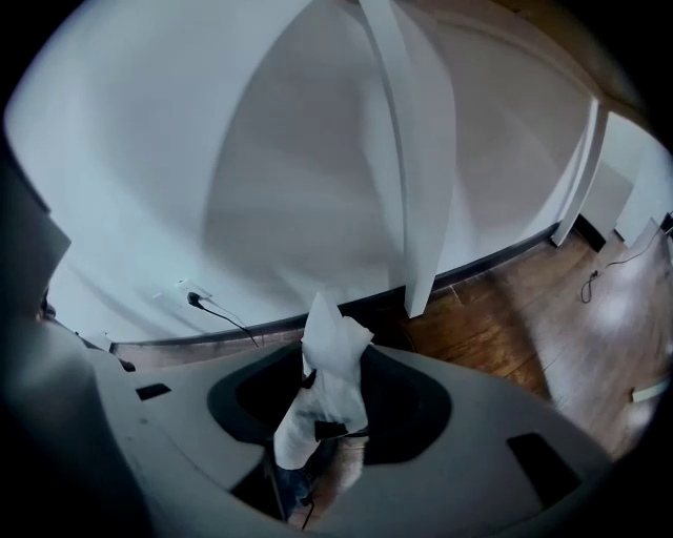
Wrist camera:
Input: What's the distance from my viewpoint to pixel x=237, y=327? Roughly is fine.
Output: Roughly 23 in.
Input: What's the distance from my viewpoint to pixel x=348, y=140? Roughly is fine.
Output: Roughly 7 in.
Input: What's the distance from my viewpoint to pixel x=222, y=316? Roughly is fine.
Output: Roughly 20 in.
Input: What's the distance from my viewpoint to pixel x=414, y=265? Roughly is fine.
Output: Roughly 12 in.
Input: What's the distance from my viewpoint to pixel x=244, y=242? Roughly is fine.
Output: Roughly 11 in.
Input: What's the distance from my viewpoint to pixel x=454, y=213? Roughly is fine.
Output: Roughly 12 in.
